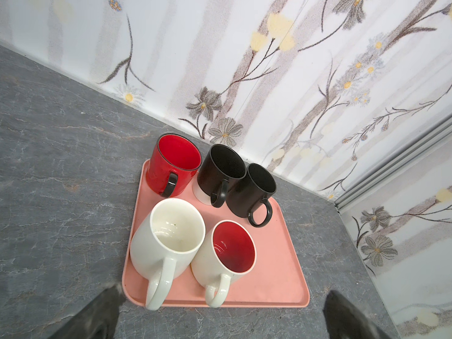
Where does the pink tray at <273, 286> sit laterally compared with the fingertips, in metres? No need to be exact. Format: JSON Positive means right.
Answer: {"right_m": 0.11}
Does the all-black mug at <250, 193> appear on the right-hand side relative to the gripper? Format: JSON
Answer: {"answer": true}
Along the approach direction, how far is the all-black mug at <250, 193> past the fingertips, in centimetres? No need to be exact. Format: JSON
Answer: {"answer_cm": 32}
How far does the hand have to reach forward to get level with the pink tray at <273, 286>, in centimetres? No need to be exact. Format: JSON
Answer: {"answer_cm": 22}
